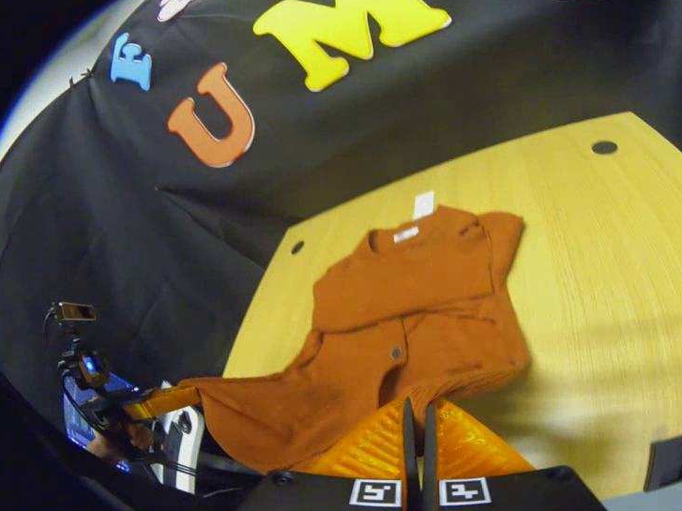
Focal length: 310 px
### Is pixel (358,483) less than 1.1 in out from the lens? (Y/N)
N

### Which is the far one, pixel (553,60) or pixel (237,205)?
pixel (237,205)

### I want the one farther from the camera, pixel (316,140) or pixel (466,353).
pixel (316,140)

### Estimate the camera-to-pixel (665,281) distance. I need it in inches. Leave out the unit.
7.8

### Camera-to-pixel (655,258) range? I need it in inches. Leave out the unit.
8.9

